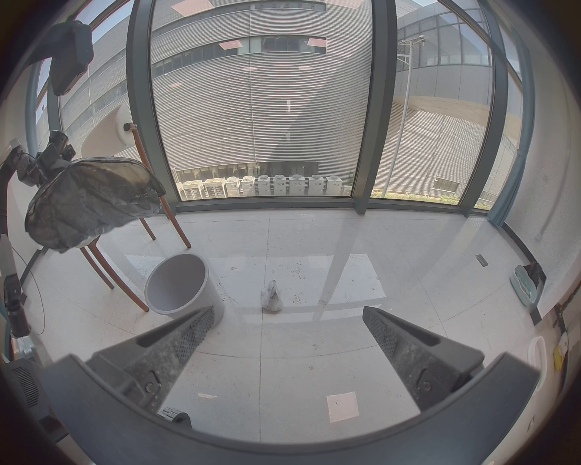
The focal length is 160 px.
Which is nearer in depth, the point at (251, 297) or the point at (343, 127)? Comparing the point at (251, 297) with the point at (343, 127), the nearer to the camera is the point at (251, 297).
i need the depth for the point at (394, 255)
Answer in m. Looking through the camera, the point at (394, 255) is about 0.807m away.
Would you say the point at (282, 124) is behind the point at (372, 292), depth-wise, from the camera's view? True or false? True.
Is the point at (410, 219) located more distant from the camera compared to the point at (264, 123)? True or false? True.
